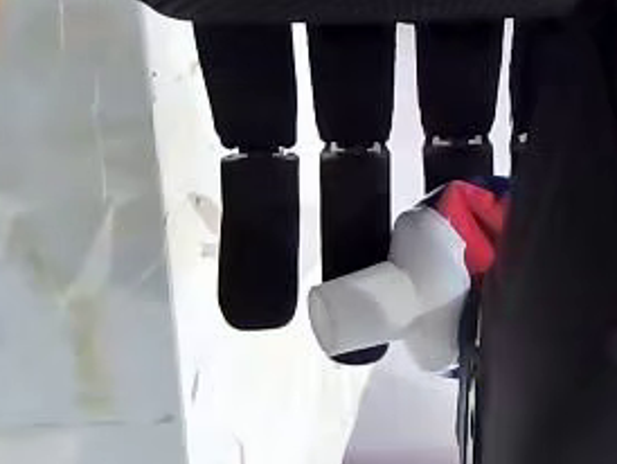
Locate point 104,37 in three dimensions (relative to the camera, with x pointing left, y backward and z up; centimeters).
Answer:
(5.5, -21.3, 5.5)

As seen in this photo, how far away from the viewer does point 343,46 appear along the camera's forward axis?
12.8 centimetres

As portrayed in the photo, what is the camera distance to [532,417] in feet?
0.224

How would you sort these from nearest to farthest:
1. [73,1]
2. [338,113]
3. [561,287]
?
[561,287] < [338,113] < [73,1]

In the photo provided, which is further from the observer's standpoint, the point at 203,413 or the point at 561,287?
the point at 203,413

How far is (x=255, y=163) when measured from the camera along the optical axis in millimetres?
137

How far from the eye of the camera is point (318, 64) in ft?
0.432

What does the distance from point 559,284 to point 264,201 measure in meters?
0.084

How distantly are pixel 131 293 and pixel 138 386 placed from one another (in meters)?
0.029

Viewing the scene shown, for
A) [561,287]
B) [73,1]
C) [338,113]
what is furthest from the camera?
[73,1]

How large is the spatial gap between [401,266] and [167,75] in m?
0.122

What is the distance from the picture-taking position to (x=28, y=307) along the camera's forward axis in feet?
0.768

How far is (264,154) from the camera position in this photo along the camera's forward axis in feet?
0.447

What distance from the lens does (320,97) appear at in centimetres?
13.7

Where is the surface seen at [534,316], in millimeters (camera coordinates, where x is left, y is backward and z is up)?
(-22, -65, -8)

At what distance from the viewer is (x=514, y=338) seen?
0.225ft

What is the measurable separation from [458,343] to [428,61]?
54 mm

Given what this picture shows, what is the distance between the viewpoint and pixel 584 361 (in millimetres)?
60

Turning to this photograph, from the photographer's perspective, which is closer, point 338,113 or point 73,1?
point 338,113

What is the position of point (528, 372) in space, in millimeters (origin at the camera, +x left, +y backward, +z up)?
(-22, -67, -14)

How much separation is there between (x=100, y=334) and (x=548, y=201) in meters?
0.192

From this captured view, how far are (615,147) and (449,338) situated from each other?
0.073 metres

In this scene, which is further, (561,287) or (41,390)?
(41,390)
